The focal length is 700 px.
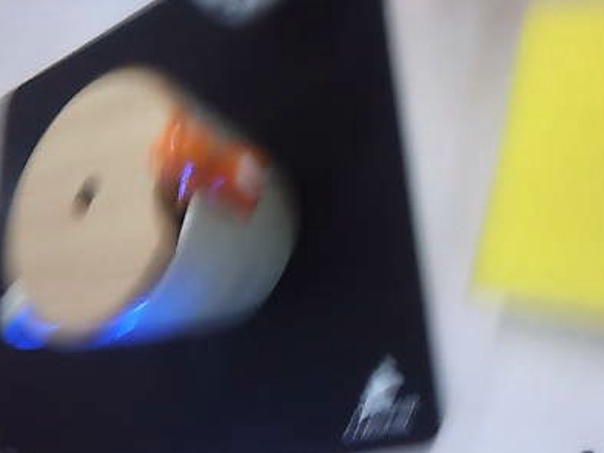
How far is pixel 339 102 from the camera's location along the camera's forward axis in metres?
0.317

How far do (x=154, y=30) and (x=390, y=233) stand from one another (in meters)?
0.218

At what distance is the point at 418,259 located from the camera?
276mm

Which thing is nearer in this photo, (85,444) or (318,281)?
(318,281)

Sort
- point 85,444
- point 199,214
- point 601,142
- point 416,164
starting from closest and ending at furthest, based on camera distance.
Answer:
point 601,142
point 199,214
point 416,164
point 85,444

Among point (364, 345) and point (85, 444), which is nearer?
point (364, 345)

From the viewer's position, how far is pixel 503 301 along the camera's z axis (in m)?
0.253

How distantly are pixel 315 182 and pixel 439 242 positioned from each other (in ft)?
0.229

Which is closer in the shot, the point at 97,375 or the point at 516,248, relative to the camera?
the point at 516,248

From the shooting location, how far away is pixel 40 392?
0.407 meters

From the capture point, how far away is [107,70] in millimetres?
442

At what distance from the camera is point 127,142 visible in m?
0.272

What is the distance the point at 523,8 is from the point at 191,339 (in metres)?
0.211

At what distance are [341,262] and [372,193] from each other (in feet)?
0.106

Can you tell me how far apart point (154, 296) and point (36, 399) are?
7.54 inches

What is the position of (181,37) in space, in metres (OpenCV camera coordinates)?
(-0.069, -0.107, 0.402)

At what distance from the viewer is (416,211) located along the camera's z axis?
0.282 meters

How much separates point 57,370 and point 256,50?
0.205 metres

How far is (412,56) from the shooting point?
0.300m

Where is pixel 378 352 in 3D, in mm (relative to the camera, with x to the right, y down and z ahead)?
(30, 50, 278)

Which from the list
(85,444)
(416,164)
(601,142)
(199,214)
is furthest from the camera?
(85,444)

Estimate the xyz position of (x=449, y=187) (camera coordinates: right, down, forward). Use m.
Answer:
(0.059, -0.016, 0.276)

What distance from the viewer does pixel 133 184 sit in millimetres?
264
